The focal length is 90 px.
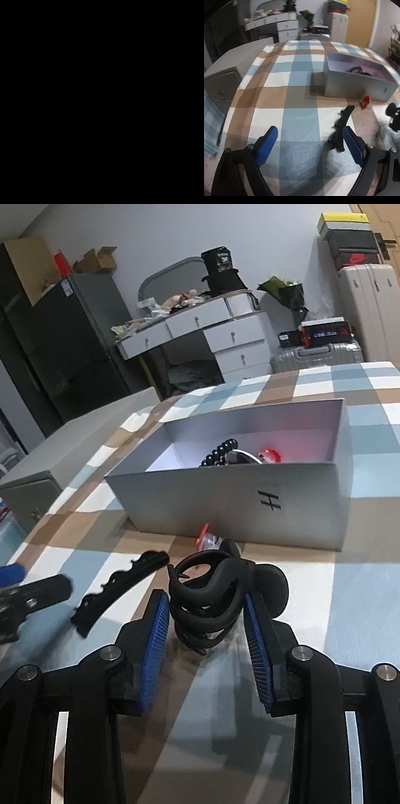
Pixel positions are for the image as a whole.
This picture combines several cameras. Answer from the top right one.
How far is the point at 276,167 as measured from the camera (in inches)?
4.14

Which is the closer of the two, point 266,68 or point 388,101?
point 388,101

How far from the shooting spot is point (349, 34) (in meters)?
1.54

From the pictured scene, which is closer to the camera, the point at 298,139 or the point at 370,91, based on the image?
the point at 298,139

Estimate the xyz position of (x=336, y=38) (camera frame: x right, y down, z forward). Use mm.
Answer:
(550, -1033, 1262)

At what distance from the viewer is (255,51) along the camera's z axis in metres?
0.33

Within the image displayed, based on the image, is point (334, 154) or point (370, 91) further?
point (370, 91)

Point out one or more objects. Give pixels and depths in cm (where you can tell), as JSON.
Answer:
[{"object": "grey cabinet", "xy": [224, 84]}, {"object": "box", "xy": [348, 87], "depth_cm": 16.2}, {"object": "long black clip", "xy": [340, 128], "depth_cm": 13.8}, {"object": "checked cloth", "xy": [295, 98], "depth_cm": 19.0}]

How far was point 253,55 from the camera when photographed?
32.0 cm

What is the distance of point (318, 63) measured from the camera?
283 mm

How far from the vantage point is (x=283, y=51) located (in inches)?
14.56

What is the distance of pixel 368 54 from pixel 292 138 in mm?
577

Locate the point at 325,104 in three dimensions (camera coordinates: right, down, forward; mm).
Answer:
(46, 12, 177)

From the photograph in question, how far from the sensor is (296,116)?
162 millimetres

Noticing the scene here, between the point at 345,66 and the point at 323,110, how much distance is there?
0.479 feet

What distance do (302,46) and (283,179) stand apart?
48.3 cm

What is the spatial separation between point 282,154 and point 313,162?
48 millimetres

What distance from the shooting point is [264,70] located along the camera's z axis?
0.27m
